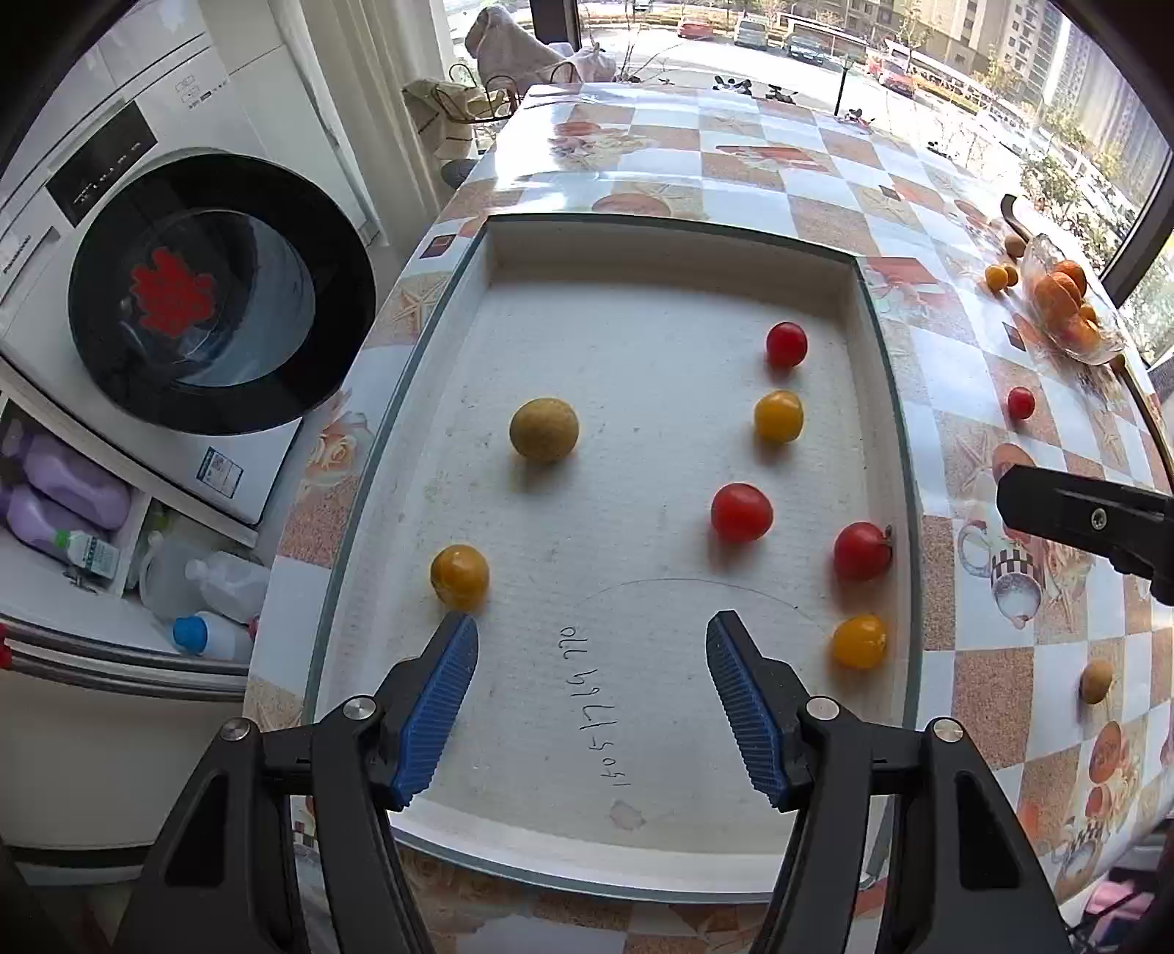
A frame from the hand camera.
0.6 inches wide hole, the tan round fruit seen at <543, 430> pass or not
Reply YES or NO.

NO.

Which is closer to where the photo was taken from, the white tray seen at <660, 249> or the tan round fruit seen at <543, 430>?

The tan round fruit.

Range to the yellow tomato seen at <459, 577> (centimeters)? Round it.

15 centimeters.

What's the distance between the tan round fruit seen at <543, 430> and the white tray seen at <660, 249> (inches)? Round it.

5 inches.

